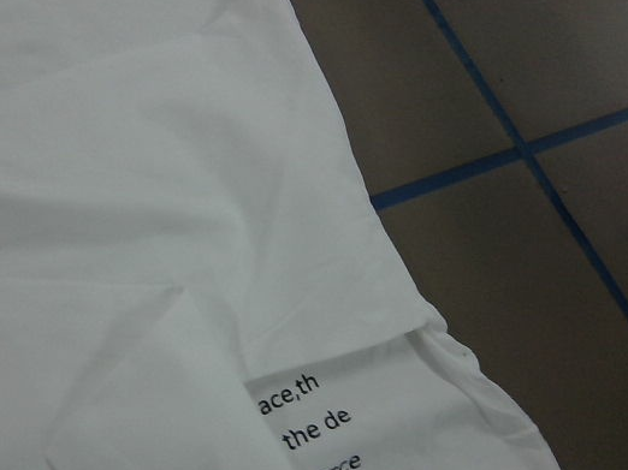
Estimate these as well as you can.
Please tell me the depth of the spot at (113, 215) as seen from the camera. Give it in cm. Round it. I'd estimate 27 centimeters.
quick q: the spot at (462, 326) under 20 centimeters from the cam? nope
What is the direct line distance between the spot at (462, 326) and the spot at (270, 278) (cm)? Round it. Straight line: 12 centimeters.
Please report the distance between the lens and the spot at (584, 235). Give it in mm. 384 millimeters.
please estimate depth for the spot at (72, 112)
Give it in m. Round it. About 0.29 meters.
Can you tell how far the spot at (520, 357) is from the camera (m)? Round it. Around 0.32 meters.
